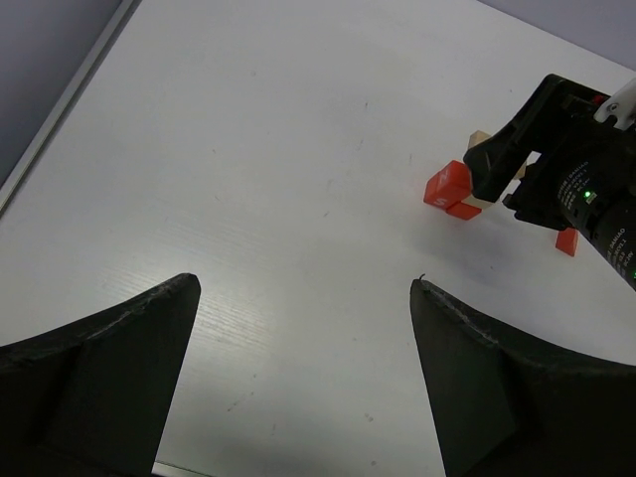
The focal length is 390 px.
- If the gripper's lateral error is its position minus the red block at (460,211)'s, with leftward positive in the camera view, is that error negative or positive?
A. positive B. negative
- A
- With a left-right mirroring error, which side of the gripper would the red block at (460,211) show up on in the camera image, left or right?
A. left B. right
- A
